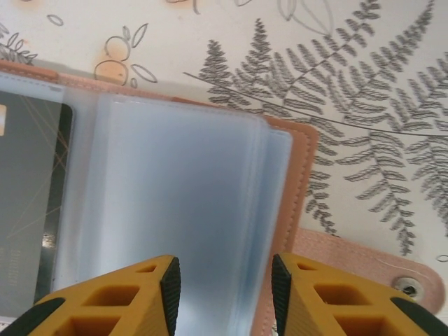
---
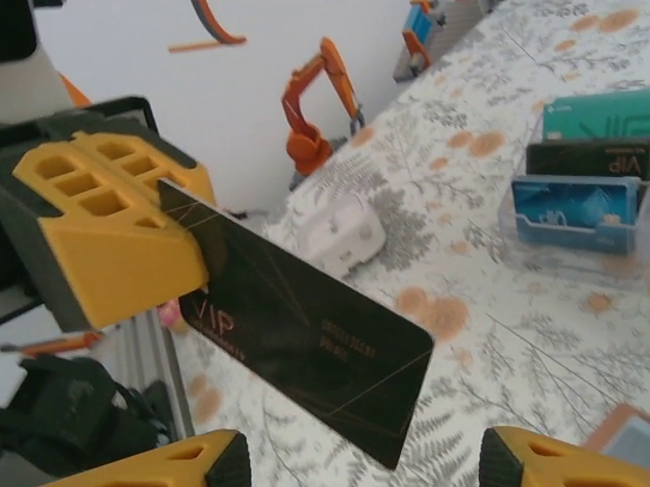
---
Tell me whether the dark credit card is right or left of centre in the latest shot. right
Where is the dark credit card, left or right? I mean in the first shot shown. left
